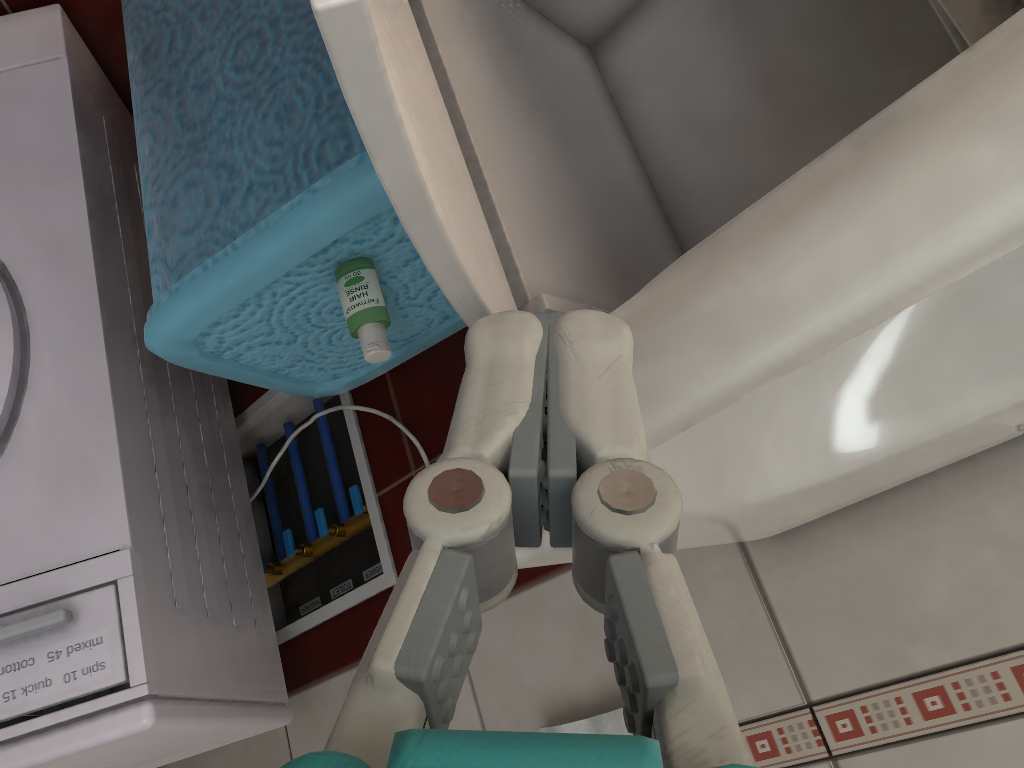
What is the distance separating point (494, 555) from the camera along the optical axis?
0.312ft

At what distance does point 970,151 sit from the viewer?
22.3cm

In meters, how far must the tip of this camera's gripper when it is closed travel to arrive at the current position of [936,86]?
0.20

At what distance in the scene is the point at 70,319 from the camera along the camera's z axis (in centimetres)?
80.1

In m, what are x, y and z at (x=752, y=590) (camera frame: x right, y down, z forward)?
(0.229, 0.196, 0.767)

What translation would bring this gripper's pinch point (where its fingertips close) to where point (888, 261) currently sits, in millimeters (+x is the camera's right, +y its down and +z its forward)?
(105, -37, 117)

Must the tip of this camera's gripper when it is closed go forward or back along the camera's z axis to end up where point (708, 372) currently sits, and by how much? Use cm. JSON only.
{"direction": "forward", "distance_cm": 15.8}

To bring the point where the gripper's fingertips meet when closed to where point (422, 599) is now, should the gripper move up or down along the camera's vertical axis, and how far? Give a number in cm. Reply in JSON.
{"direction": "down", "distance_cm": 2.1}

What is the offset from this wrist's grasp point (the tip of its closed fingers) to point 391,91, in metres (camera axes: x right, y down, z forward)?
(-0.046, -0.099, 0.149)

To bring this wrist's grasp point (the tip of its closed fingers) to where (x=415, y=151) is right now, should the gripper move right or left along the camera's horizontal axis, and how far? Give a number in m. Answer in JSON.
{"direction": "left", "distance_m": 0.044}

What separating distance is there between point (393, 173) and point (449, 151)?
251 mm

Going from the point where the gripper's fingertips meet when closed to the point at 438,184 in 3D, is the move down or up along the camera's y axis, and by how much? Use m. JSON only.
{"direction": "up", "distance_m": 0.104}

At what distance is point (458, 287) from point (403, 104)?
8.9cm

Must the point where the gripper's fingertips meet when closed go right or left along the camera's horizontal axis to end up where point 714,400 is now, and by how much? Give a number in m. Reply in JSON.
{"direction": "right", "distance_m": 0.066}

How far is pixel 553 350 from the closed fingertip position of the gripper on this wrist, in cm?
0.8

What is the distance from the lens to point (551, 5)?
871 millimetres

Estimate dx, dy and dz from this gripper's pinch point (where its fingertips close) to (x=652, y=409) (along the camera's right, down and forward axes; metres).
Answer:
(0.046, 0.008, 0.175)

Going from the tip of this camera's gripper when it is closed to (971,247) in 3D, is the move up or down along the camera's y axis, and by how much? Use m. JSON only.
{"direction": "up", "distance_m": 0.040}

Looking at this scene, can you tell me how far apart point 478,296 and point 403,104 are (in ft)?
0.33

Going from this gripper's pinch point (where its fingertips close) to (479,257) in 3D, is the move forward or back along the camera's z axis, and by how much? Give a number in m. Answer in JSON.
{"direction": "forward", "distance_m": 0.362}
